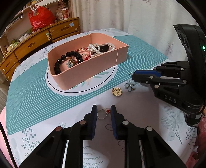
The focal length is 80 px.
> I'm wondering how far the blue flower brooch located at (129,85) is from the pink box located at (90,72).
8.1 centimeters
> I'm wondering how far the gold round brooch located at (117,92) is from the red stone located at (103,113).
4.5 centimeters
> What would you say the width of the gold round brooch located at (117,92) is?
2.0 centimeters
